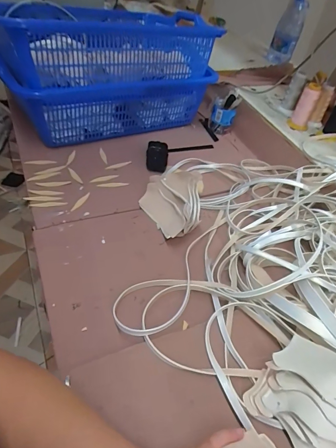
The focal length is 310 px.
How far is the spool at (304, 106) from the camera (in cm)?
86.5
